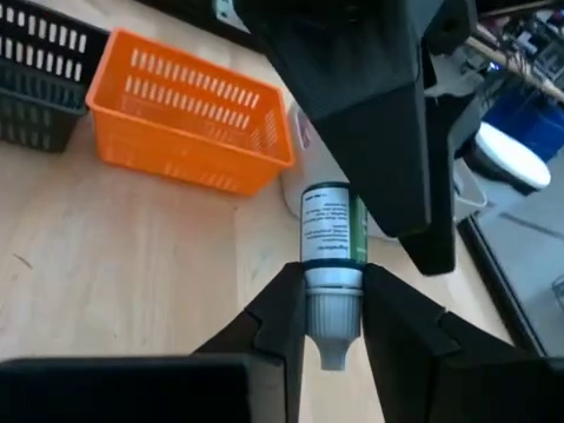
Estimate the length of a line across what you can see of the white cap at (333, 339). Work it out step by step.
Real size ≈ 2.2 cm
Endpoints: (332, 370), (335, 288)
Size in pixels = √((335 - 332)² + (370 - 288)²) = 82 px
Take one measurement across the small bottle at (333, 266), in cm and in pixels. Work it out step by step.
Real size ≈ 5.0 cm
Endpoints: (333, 182), (333, 370)
Size in pixels = 370 - 182 = 188 px
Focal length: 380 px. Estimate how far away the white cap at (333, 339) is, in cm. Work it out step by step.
Depth = focal length × real size / size in pixels = 380 × 2.2 / 82 = 10.2 cm
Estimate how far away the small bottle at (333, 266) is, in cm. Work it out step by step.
Depth = focal length × real size / size in pixels = 380 × 5.0 / 188 = 10.1 cm
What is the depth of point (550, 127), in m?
2.581
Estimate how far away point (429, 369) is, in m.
0.060
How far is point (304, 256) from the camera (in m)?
0.105
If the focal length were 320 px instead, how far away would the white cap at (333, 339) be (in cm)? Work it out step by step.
Depth = focal length × real size / size in pixels = 320 × 2.2 / 82 = 8.6 cm
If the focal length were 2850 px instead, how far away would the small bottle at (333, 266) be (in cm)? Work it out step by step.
Depth = focal length × real size / size in pixels = 2850 × 5.0 / 188 = 75.8 cm
